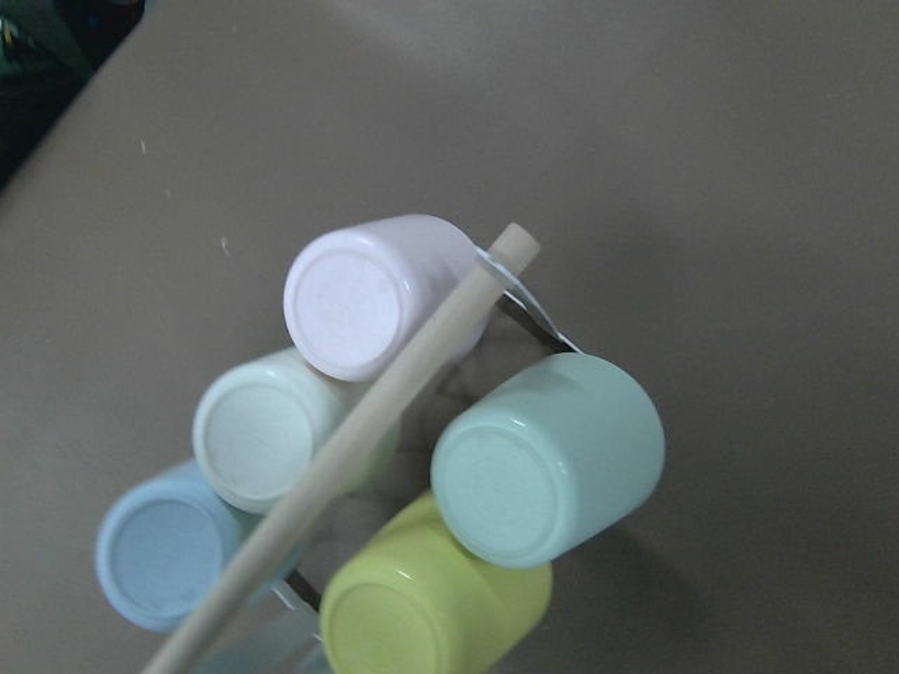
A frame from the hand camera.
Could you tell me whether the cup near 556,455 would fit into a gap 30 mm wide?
No.

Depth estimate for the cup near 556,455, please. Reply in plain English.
I'd estimate 213 mm.

